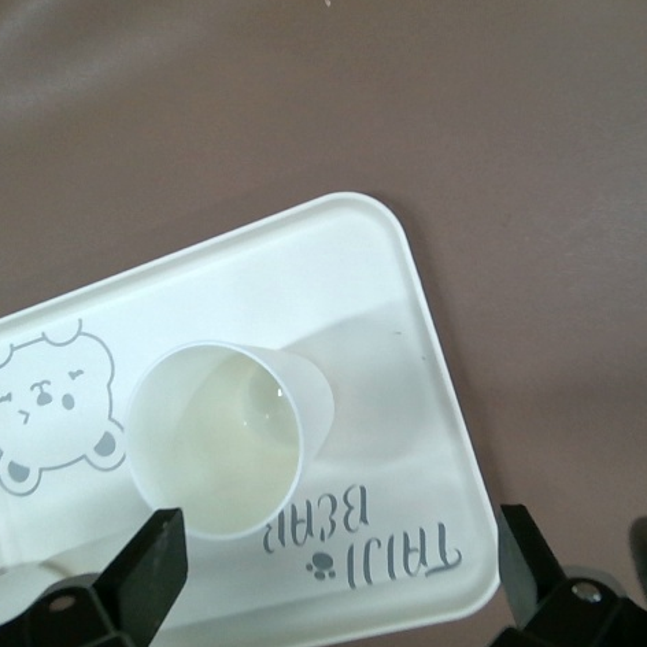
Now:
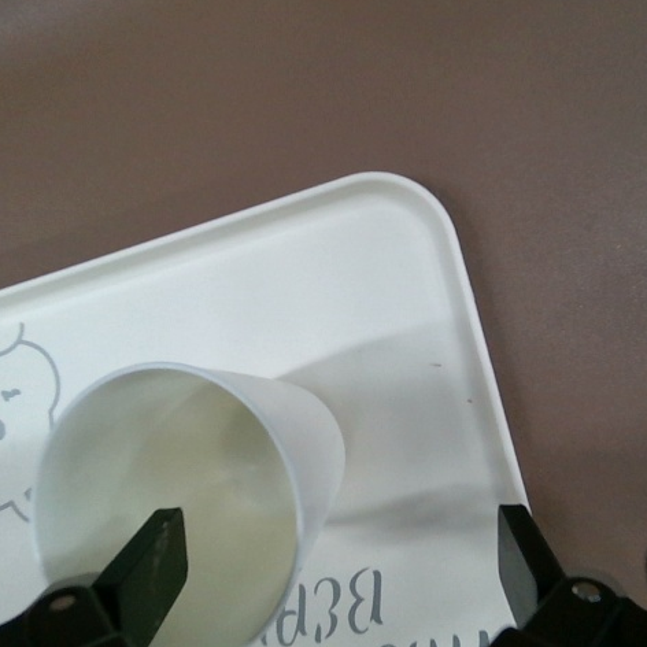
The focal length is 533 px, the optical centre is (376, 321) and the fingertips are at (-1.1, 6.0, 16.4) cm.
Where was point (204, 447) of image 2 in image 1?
[232, 403]
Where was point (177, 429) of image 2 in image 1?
[211, 389]
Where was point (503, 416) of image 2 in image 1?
[447, 368]
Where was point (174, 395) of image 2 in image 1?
[207, 366]
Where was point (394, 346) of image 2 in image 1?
[365, 320]
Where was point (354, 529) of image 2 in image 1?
[343, 456]
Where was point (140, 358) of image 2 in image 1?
[179, 340]
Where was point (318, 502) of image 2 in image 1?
[315, 438]
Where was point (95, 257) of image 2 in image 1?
[133, 266]
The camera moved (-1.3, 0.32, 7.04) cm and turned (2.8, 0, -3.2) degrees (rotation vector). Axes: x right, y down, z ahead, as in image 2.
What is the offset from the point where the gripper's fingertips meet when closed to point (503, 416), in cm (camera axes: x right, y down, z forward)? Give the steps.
In image 1: (447, 368)
Lens distortion: small
Without the rotation = (447, 368) rotated by (-2.8, 0, 3.2) degrees = (444, 398)
Parallax in x = 444 - 503 = -59 px
Pixels from centre = 444 - 376 = 68 px
Depth = (focal length × move right - pixels from centre × move ahead) / parallax = (533 × (-1.3) - 68 × 7.04) / (-59) = (-692.9 - 478.72) / (-59) = -1171.62 / (-59) = 19.9 cm
Right of the camera = (x - centre x) × depth / focal length = (503 - 376) × 19.9 / 533 = 4.7 cm
Down from the camera = (y - centre y) × depth / focal length = (416 - 321) × 19.9 / 533 = 3.5 cm
Offset = (right, down, depth) - fingertips = (4.7, 3.5, 19.9) - (-1.1, 6.0, 16.4) = (5.8, -2.5, 3.5) cm
Is that point where the fingertips would close? no
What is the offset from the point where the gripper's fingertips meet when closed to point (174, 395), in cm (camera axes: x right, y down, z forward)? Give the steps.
In image 1: (207, 366)
Lens distortion: small
Without the rotation = (207, 366) rotated by (-2.8, 0, 3.2) degrees = (203, 383)
Parallax in x = 203 - 174 = 29 px
Pixels from centre = 203 - 376 = -173 px
Depth = (focal length × move right - pixels from centre × move ahead) / parallax = (533 × (-1.3) - (-173) × 7.04) / 29 = (-692.9 - (-1217.92)) / 29 = 525.02 / 29 = 18.1 cm
Right of the camera = (x - centre x) × depth / focal length = (174 - 376) × 18.1 / 533 = -6.9 cm
Down from the camera = (y - centre y) × depth / focal length = (395 - 321) × 18.1 / 533 = 2.5 cm
Offset = (right, down, depth) - fingertips = (-6.9, 2.5, 18.1) - (-1.1, 6.0, 16.4) = (-5.8, -3.5, 1.7) cm
Is that point where the fingertips would close? no
